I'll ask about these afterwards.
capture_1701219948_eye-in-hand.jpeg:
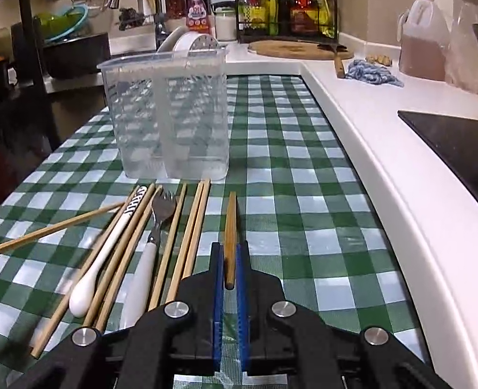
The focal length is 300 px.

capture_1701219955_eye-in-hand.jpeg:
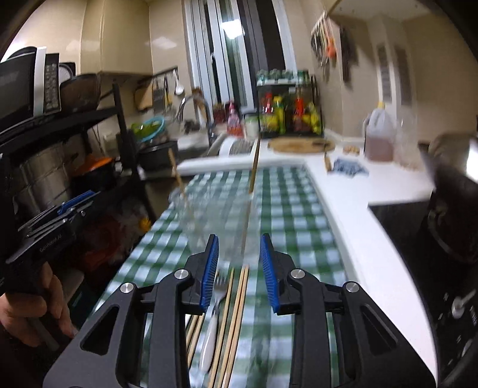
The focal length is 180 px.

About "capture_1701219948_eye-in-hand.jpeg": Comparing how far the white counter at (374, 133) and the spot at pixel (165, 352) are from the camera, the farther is the white counter at (374, 133).
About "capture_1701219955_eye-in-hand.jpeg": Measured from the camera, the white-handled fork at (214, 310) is 249 mm away.
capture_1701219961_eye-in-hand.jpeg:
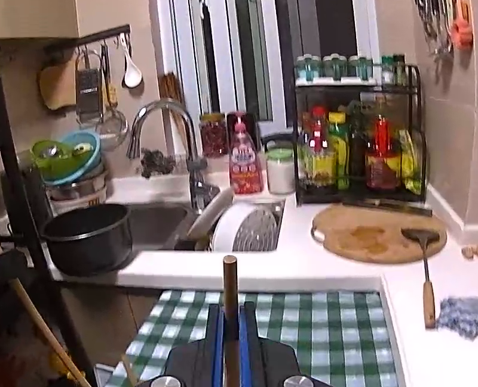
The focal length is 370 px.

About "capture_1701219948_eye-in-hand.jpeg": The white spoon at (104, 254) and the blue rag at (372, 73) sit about 600 mm from each other.
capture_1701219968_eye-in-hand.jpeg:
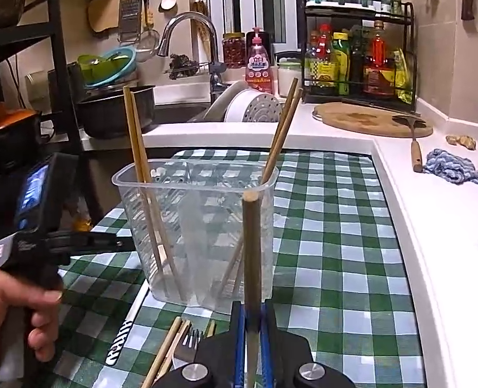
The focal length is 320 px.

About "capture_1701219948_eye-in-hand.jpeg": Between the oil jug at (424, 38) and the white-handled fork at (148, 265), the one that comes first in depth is the white-handled fork.
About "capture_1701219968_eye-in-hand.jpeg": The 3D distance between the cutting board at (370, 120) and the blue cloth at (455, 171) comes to 341 mm.
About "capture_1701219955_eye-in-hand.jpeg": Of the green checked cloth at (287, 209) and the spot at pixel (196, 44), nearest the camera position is the green checked cloth at (287, 209).
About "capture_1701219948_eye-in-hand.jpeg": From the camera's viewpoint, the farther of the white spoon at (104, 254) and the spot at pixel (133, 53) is the spot at pixel (133, 53).
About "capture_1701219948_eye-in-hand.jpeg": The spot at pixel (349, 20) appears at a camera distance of 890 mm.
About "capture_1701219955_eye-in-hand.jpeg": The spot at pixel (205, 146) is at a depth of 1250 mm.
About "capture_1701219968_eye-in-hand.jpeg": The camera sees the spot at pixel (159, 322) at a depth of 314 mm.
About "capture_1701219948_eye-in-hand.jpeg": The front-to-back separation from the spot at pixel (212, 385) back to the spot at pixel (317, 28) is 851 mm.
